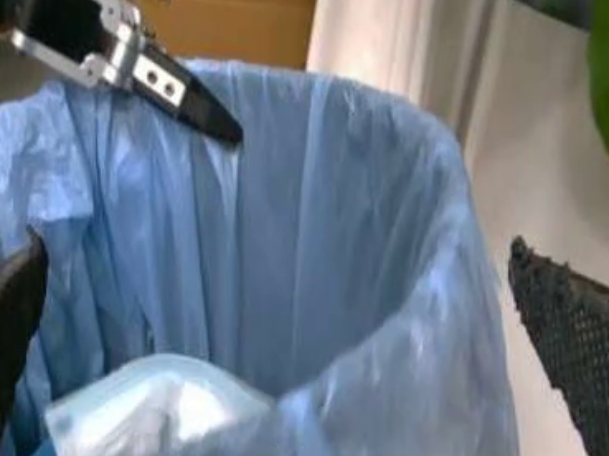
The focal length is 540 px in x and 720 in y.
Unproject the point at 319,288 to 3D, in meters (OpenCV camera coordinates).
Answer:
(0.008, 0.026, 0.313)

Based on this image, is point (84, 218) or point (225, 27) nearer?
point (84, 218)

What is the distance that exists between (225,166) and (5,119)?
0.119 metres

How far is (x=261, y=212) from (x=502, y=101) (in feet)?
1.068

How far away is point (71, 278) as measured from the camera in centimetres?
28.9

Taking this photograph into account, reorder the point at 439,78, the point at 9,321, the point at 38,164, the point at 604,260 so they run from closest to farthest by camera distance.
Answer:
the point at 9,321
the point at 38,164
the point at 604,260
the point at 439,78

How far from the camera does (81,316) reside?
29.7 centimetres

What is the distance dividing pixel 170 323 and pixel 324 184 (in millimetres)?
114

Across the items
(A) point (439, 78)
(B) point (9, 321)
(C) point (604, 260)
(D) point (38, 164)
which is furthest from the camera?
(A) point (439, 78)

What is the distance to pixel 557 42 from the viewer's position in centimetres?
47.9

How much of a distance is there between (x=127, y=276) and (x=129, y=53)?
0.099m

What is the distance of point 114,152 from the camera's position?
0.291m

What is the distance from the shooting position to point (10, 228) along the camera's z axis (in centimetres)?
25.1

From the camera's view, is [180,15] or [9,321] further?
[180,15]

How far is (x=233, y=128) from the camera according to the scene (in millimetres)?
299

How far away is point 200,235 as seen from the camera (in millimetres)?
314

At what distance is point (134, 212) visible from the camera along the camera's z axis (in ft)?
0.988

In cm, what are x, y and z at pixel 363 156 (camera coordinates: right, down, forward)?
(2.9, -2.7, 28.1)

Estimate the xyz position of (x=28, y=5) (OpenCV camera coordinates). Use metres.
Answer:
(-0.139, -0.085, 0.253)

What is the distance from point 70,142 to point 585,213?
1.327 ft

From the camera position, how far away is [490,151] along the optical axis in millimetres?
561

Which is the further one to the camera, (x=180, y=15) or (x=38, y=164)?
(x=180, y=15)
